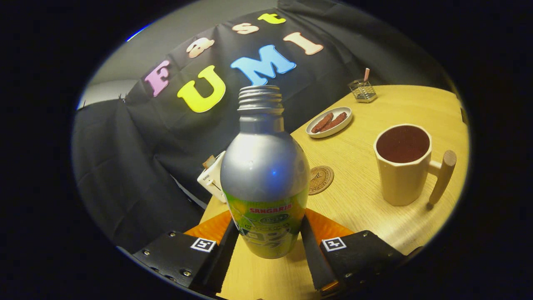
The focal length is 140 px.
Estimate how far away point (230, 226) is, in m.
0.101
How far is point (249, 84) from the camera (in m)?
0.693
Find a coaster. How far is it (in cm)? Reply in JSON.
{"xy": [321, 179], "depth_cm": 30.2}
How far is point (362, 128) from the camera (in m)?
0.353
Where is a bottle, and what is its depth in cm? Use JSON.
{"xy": [264, 175], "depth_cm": 7.4}
